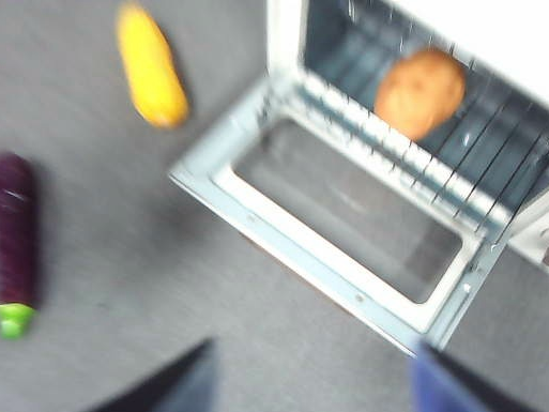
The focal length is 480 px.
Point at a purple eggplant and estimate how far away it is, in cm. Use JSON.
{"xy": [12, 241], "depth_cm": 41.9}
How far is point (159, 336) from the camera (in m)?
0.444
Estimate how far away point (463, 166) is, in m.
0.500
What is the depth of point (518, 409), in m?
0.093
